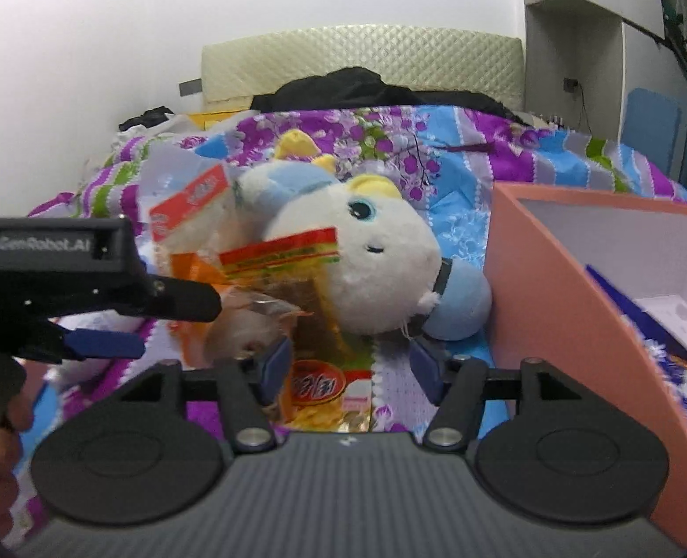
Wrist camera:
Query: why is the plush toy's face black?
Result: It isn't, the face is white.
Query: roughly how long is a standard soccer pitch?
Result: About 105 metres
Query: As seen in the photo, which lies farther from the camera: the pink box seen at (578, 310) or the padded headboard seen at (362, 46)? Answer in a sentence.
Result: The padded headboard is the more distant one.
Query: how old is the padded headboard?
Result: Can't tell from the photo.
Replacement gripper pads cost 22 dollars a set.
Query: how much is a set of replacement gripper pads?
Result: 22 dollars
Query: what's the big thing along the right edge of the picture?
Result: It's a pink open-topped box.
